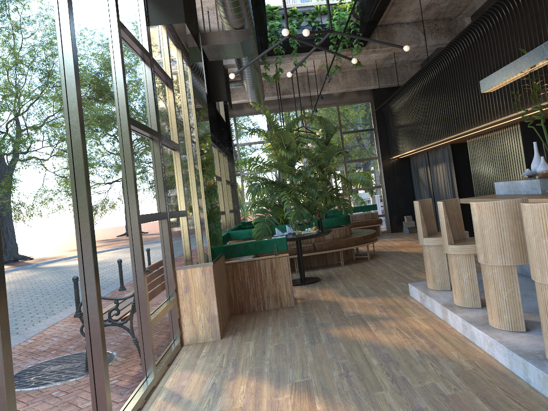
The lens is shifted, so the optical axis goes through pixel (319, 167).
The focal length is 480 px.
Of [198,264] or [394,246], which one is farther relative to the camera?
[394,246]

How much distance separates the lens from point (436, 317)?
462cm

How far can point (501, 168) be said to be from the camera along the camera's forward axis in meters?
7.93

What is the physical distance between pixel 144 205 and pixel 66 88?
5.16 ft

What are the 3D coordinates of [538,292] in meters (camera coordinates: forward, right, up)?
(2.92, 1.35, -0.77)

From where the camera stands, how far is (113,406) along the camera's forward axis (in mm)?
3000

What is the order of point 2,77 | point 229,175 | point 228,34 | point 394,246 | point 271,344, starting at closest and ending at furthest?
point 2,77 < point 271,344 < point 228,34 < point 229,175 < point 394,246

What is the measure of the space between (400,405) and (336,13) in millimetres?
7384

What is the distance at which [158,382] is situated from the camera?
380 cm

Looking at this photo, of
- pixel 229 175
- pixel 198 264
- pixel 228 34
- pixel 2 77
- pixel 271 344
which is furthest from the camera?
pixel 229 175

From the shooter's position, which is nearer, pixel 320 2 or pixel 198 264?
pixel 198 264

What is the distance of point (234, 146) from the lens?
9249 millimetres

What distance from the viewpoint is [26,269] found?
7.20 ft

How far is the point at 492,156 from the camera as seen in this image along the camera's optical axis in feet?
26.9

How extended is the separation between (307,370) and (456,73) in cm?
593

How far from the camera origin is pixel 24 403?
2.06 m

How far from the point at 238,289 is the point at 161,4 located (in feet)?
11.1

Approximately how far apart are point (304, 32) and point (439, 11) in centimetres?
592

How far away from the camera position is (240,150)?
13118 millimetres

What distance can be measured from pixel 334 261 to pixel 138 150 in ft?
17.1

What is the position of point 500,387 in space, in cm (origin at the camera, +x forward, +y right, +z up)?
(295, 112, -137)

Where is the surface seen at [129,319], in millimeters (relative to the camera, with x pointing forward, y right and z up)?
(3495, -1392, -1116)

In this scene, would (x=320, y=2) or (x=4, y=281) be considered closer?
(x=4, y=281)
